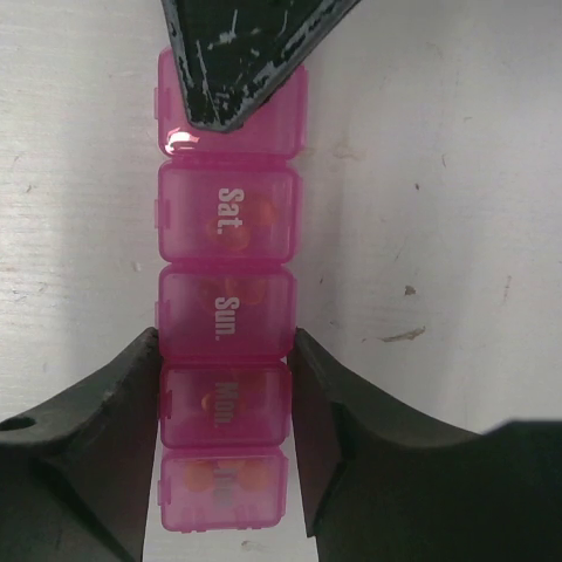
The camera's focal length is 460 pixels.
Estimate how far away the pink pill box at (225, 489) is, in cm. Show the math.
Actual size ≈ 3.9 cm
Opposite edges: (158, 491), (284, 489)
Size in pixels = sqrt((284 - 158)^2 + (491 - 489)^2) = 126 px
Distance = focal length * actual size / size in pixels = 460 * 3.9 / 126 = 14.2 cm
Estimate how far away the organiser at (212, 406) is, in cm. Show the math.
Actual size ≈ 2.5 cm
Opposite edges: (225, 366), (226, 446)
Size in pixels = sqrt((226 - 225)^2 + (446 - 366)^2) = 80 px
Distance = focal length * actual size / size in pixels = 460 * 2.5 / 80 = 14.4 cm
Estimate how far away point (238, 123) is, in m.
0.108
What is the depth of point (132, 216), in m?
0.144
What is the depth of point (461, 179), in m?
0.151
